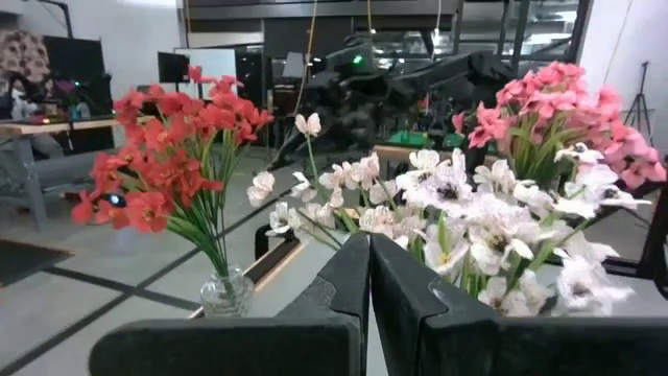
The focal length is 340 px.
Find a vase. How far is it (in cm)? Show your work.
Location: (225, 292)
Opposite edges: (200, 293), (252, 291)
Apparent span = √((252 − 200)² + (293 − 291)²) = 52 px
Physical span ≈ 7.0 cm
Distance from the camera = focal length × physical span ÷ apparent span = 340 × 7.0 ÷ 52 = 45.8 cm
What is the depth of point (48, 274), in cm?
216.7
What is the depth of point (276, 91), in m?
4.553
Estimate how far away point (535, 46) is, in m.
4.897
